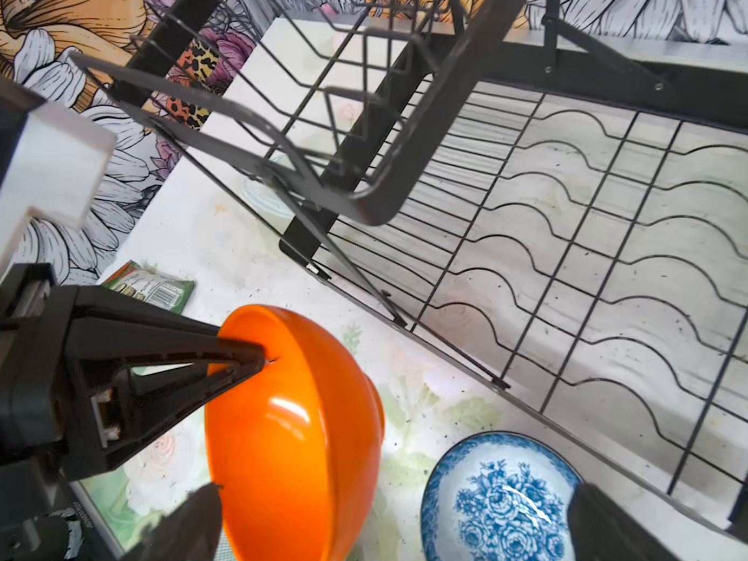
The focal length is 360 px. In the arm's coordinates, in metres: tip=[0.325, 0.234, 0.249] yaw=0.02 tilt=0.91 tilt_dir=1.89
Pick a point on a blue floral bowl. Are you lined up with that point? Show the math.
Blue floral bowl: at (501, 484)
Going straight down, the gripper lands at: (491, 470)
Error right in the picture ≈ 0.006 m
Error up in the picture ≈ -0.010 m
Picture right, in the arm's axes = (cos(yaw), sin(yaw)) = (cos(0.02), sin(0.02)) = (1.000, 0.020)
Picture up, in the arm's axes = (-sin(yaw), cos(yaw)) = (-0.020, 1.000)
Move = error right · picture right + error up · picture up = 0.006 · (1.000, 0.020) + (-0.010) · (-0.020, 1.000) = (0.006, -0.010) m
New position = tip + move = (0.325, 0.234) + (0.006, -0.010) = (0.331, 0.224) m
Distance to move = √(0.006² + (-0.010)²) = 0.012 m
Lined up (within 0.02 m)? 0.012 < 0.02, so yes
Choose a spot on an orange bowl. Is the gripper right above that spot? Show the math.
Orange bowl: at (295, 428)
Going straight down, the gripper lands at: (491, 470)
Error right in the picture ≈ -0.084 m
Error up in the picture ≈ 0.024 m
Picture right, in the arm's axes = (cos(yaw), sin(yaw)) = (cos(0.02), sin(0.02)) = (1.000, 0.020)
Picture up, in the arm's axes = (-sin(yaw), cos(yaw)) = (-0.020, 1.000)
Move = error right · picture right + error up · picture up = -0.084 · (1.000, 0.020) + 0.024 · (-0.020, 1.000) = (-0.084, 0.022) m
New position = tip + move = (0.325, 0.234) + (-0.084, 0.022) = (0.241, 0.256) m
Distance to move = √((-0.084)² + 0.022²) = 0.087 m
Lined up (within 0.02 m)? 0.087 ≥ 0.02, so no
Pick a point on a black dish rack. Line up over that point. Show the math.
Black dish rack: at (544, 197)
Going straight down, the gripper lands at: (491, 470)
Error right in the picture ≈ 0.073 m
Error up in the picture ≈ 0.220 m
Picture right, in the arm's axes = (cos(yaw), sin(yaw)) = (cos(0.02), sin(0.02)) = (1.000, 0.020)
Picture up, in the arm's axes = (-sin(yaw), cos(yaw)) = (-0.020, 1.000)
Move = error right · picture right + error up · picture up = 0.073 · (1.000, 0.020) + 0.220 · (-0.020, 1.000) = (0.069, 0.221) m
New position = tip + move = (0.325, 0.234) + (0.069, 0.221) = (0.394, 0.455) m
Distance to move = √(0.069² + 0.221²) = 0.232 m
Lined up before the move (within 0.02 m)? 0.232 ≥ 0.02, so no
